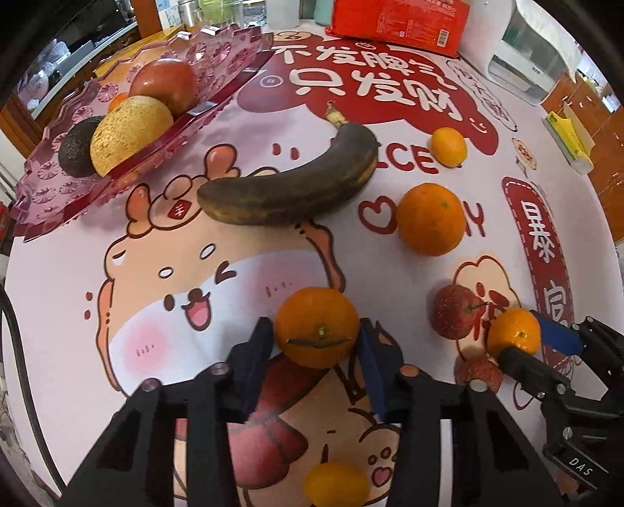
### How far away from the viewer does point (445,390) sit? Round it.
0.07 meters.

### What's the length of the vector from point (319,148) to point (455,336)? Round it.
0.16 meters.

### depth from camera for point (378,364)
Round it.
0.08 meters.

